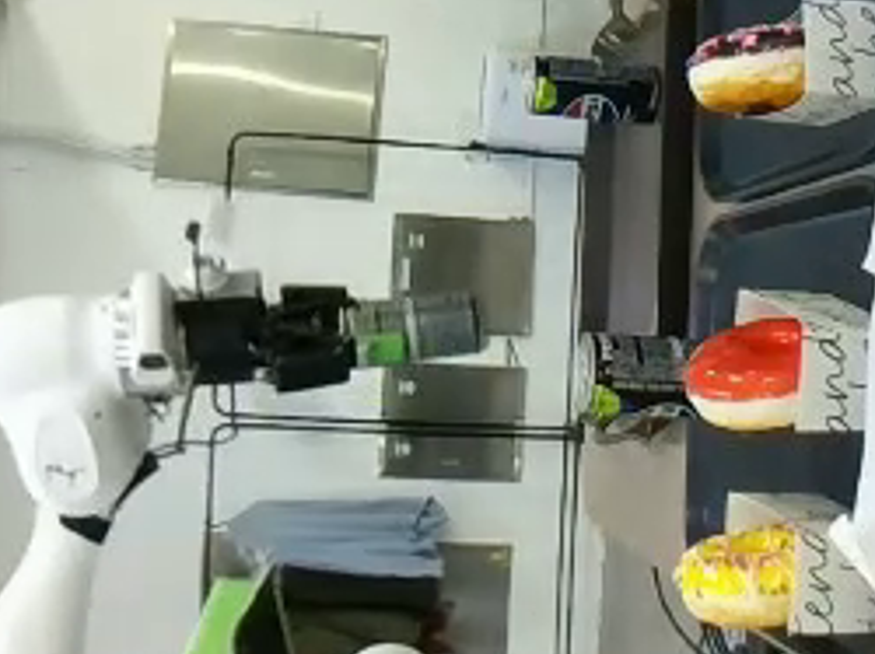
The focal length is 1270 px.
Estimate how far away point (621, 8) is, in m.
1.18
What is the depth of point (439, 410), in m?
4.60
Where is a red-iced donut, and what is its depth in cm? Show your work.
Location: (743, 375)
Endpoints: (743, 327), (743, 428)
Size in pixels = 428 - 327 = 101 px
Actual size ≈ 5.4 cm
Distance from the camera = focal length * actual size / size in pixels = 1270 * 5.4 / 101 = 67.9 cm
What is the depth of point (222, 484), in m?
4.46
